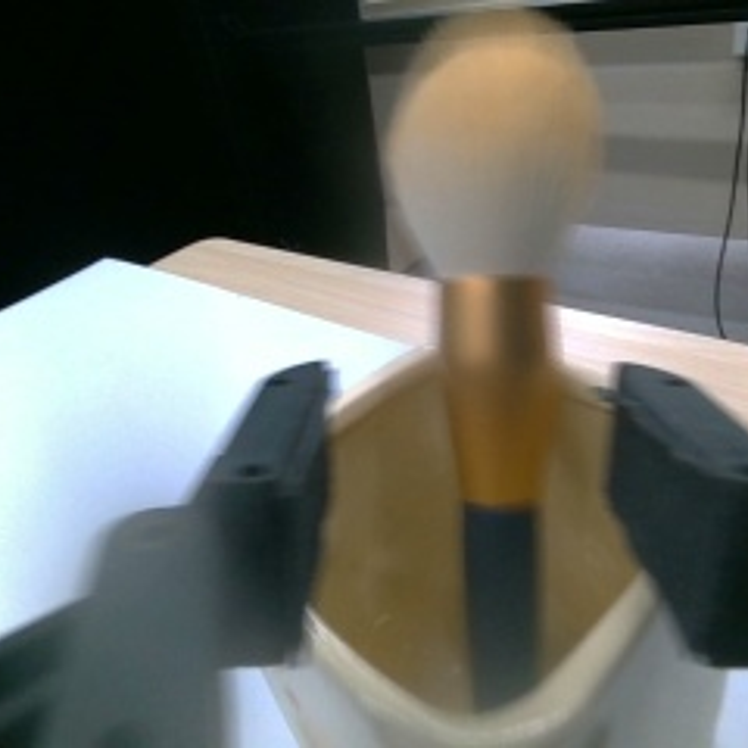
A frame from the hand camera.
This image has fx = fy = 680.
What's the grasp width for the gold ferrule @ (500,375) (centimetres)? 2.1 cm.
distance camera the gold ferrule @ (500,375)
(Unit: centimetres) 11.9 cm.
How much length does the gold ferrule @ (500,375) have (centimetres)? 4.3 cm.
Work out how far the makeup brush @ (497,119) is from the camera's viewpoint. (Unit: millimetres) 99 mm.
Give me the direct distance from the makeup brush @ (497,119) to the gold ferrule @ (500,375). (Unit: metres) 0.043 m.
